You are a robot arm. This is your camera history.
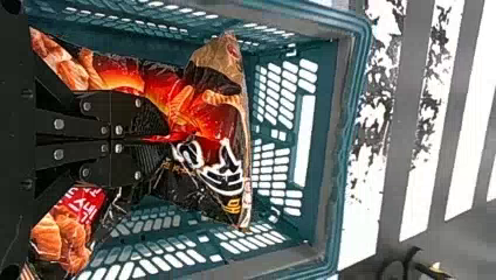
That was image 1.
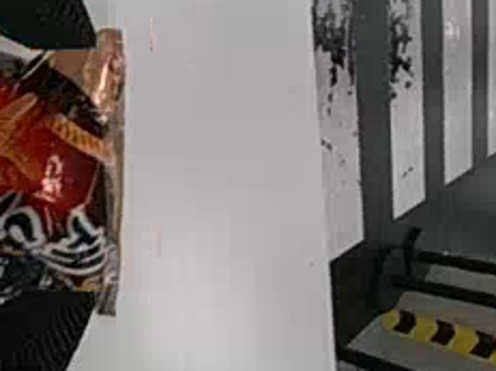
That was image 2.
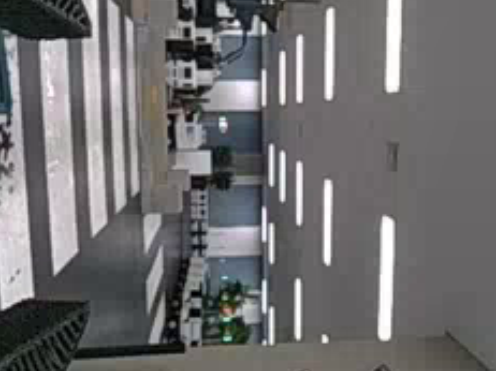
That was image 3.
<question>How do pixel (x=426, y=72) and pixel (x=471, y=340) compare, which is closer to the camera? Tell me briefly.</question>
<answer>Looks like pixel (x=471, y=340).</answer>
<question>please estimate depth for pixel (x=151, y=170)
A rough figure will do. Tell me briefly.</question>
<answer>Roughly 680 cm from the viewpoint.</answer>
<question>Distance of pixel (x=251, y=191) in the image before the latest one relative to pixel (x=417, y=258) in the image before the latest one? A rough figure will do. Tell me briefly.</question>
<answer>Straight line: 241 cm.</answer>
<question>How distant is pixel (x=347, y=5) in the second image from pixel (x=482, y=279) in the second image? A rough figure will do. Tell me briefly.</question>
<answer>My estimate is 182 cm.</answer>
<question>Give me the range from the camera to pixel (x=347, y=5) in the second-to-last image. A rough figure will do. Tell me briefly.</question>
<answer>That's 190 cm.</answer>
